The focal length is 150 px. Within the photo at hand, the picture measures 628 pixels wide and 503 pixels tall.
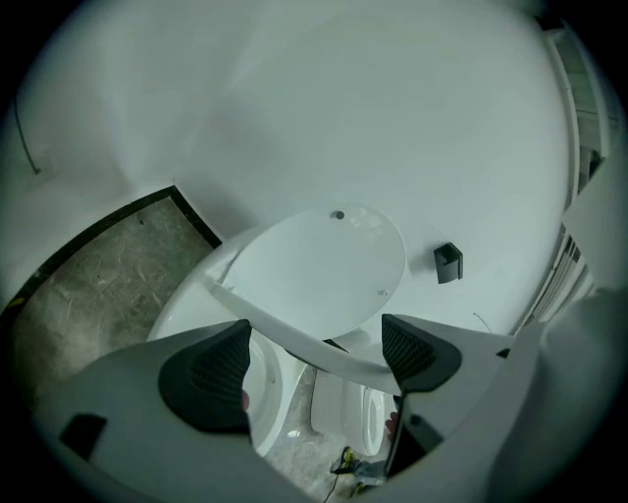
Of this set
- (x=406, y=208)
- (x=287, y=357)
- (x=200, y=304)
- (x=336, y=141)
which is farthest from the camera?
(x=406, y=208)

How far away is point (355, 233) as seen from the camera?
0.918 ft

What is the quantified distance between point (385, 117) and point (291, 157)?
337 mm

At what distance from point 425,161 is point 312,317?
0.63m

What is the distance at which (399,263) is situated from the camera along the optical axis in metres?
0.32

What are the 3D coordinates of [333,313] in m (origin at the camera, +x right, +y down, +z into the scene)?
(0.047, 0.176, 0.380)

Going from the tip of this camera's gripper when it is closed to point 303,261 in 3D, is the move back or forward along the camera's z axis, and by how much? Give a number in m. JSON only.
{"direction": "forward", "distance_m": 0.192}

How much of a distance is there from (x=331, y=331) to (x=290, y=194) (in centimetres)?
49.5

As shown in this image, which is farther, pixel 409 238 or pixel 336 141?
pixel 409 238

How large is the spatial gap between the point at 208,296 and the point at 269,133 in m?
0.53

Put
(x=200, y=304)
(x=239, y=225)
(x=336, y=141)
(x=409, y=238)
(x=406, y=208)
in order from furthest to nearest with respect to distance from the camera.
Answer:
1. (x=239, y=225)
2. (x=409, y=238)
3. (x=406, y=208)
4. (x=336, y=141)
5. (x=200, y=304)

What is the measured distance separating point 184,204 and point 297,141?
0.67m

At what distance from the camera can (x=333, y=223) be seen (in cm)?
26.7

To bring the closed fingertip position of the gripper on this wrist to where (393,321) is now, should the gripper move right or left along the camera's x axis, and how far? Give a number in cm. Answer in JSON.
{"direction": "right", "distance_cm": 3.5}

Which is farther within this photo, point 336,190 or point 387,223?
point 336,190

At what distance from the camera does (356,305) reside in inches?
14.61

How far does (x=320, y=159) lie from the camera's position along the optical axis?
462mm

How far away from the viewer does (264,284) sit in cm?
32.2

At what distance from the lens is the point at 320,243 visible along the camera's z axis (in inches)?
11.22

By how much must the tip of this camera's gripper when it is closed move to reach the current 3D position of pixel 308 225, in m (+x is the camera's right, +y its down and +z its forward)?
(-0.020, -0.095, 0.153)

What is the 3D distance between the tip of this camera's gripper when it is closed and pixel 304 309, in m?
0.28

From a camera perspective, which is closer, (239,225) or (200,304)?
(200,304)

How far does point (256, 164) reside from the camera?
49.5 centimetres

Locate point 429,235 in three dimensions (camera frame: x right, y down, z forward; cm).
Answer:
(49.4, -5.9, 55.3)

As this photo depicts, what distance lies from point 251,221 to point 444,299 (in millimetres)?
1212

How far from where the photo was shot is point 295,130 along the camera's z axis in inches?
16.18

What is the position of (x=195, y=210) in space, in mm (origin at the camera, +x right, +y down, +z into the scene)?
(-616, -196, 631)
